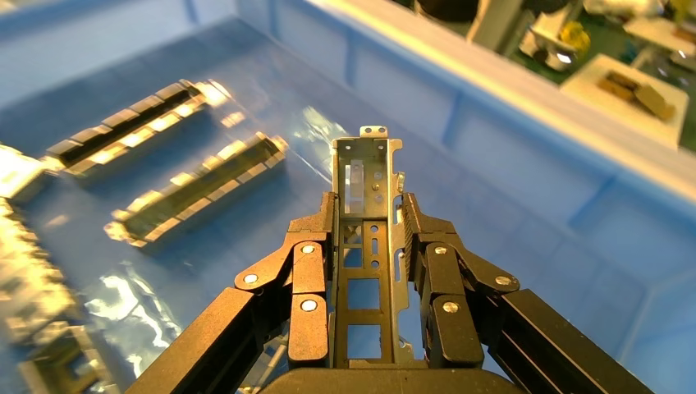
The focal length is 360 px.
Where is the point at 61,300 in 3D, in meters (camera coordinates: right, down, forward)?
(-0.176, 0.060, 0.215)

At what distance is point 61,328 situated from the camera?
0.207 meters

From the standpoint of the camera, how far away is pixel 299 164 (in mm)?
300

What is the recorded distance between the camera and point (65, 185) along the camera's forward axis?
27.3cm

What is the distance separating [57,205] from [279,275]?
0.840ft

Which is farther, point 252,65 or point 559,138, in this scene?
point 252,65

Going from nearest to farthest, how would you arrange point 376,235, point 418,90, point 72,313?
point 376,235 → point 72,313 → point 418,90

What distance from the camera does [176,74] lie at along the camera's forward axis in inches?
14.05

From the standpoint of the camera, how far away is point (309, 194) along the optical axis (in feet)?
0.932

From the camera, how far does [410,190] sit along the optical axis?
0.291 metres

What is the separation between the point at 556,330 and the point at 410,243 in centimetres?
5.5

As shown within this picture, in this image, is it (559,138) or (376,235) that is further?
(559,138)

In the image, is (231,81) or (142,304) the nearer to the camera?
(142,304)

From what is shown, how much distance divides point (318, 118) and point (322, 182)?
0.074 meters

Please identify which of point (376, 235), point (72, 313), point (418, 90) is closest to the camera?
point (376, 235)

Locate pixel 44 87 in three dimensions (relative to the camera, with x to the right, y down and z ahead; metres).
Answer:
(-0.291, -0.108, 0.338)

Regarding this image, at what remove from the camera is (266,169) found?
276mm

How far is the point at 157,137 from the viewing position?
295 millimetres

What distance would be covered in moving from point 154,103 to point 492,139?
28.4 cm

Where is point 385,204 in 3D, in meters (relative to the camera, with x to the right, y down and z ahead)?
(0.015, 0.002, 0.155)

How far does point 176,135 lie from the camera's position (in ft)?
1.013

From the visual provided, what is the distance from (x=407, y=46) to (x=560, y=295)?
0.711 ft

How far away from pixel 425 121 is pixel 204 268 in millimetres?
211
